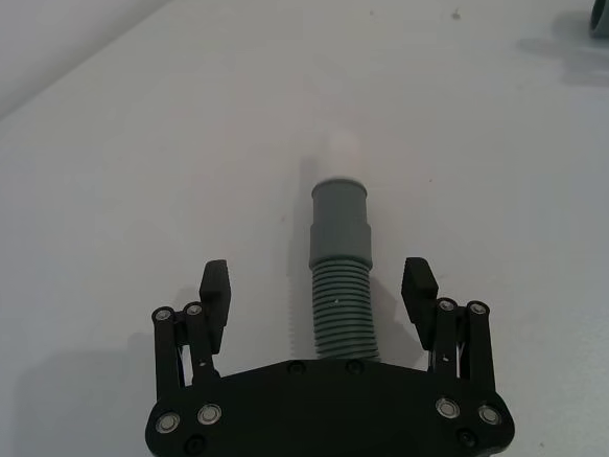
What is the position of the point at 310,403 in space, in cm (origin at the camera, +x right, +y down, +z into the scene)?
(0.2, 4.1, 9.7)

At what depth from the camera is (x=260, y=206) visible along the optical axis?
0.709ft

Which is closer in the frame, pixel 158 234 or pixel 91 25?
pixel 158 234

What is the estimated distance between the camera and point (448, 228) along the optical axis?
19.4 cm

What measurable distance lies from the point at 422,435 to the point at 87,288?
7.12 inches

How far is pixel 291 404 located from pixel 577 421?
0.416 feet

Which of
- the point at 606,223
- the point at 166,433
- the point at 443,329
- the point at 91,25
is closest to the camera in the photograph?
the point at 166,433

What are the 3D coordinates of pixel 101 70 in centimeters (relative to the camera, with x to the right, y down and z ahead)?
(-14.1, -11.0, 28.3)

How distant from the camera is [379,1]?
0.27m

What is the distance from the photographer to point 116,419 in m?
0.18

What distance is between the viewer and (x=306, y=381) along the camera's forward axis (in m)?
0.10

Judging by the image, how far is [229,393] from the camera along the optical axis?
0.334 ft

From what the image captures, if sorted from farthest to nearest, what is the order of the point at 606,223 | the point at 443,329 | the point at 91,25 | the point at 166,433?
the point at 91,25, the point at 606,223, the point at 443,329, the point at 166,433

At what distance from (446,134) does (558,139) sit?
2.23 inches

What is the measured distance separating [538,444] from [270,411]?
0.386 feet

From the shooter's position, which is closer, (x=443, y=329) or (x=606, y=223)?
(x=443, y=329)

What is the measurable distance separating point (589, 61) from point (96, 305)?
300mm

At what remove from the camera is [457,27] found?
0.824 ft

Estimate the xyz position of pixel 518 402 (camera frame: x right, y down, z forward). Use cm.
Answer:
(8.4, 6.8, 16.0)

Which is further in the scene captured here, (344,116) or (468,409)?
(344,116)

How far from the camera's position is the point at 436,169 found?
0.21m

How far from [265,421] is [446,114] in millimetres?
188

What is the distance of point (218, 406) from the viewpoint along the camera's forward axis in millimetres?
99
